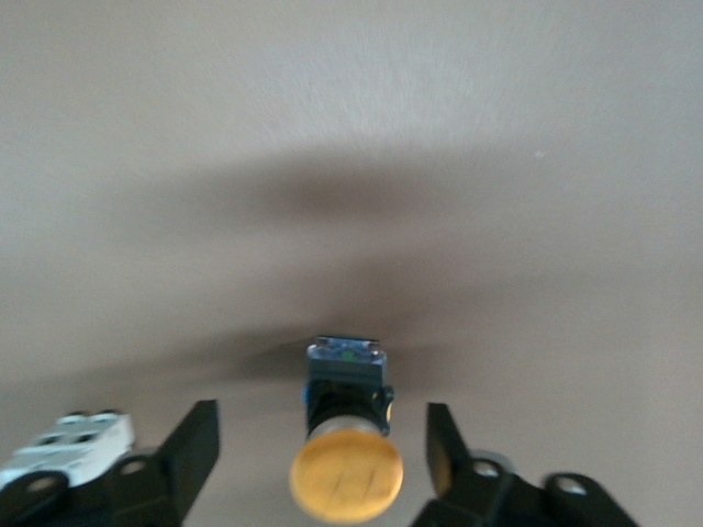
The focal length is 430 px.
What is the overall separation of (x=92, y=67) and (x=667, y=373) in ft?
1.020

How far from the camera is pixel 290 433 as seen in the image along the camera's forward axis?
228mm

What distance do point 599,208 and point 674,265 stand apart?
0.049m

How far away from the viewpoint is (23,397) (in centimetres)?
22.2

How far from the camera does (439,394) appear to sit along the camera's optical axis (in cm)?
22.1

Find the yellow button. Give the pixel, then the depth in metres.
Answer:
(346, 467), 0.138 metres

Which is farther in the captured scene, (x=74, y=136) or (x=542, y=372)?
(x=542, y=372)

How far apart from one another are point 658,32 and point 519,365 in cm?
16.0

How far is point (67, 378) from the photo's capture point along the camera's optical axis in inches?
8.62

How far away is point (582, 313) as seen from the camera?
209 mm

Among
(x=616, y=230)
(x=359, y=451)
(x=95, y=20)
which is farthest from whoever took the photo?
(x=616, y=230)

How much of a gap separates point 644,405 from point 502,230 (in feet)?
0.414

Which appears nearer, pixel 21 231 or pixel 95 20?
pixel 95 20

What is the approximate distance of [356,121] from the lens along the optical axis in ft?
0.610

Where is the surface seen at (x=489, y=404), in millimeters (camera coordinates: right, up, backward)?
(71, -73, -223)

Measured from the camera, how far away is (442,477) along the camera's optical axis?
0.124 m

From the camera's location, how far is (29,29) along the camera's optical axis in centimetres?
17.7

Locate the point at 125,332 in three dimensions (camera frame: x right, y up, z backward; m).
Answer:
(-0.115, -0.034, -0.212)
